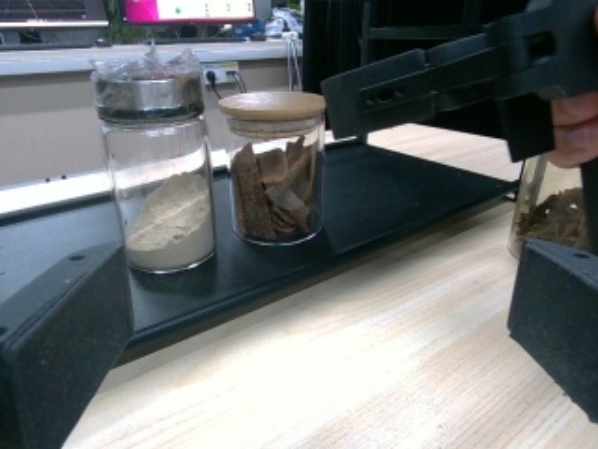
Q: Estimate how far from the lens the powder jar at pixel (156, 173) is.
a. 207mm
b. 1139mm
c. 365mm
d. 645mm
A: a. 207mm
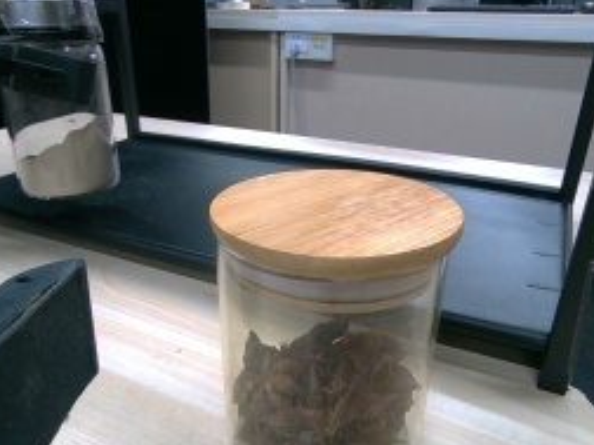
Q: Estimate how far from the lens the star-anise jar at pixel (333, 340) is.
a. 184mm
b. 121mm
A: b. 121mm
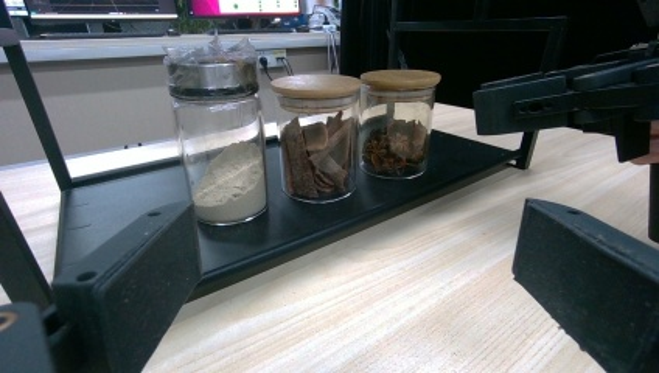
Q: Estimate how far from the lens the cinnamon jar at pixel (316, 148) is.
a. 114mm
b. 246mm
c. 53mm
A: b. 246mm
